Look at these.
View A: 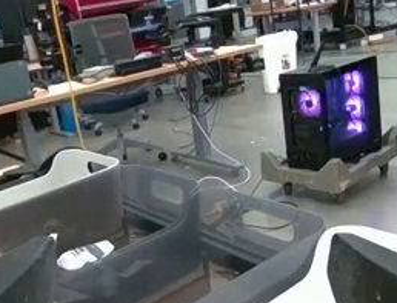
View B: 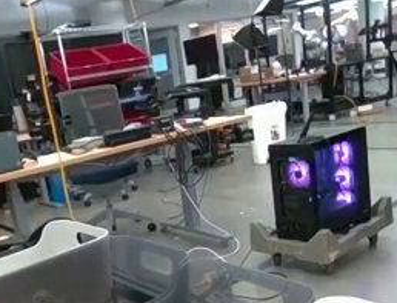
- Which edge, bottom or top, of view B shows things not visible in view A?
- top
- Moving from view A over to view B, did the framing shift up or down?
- up
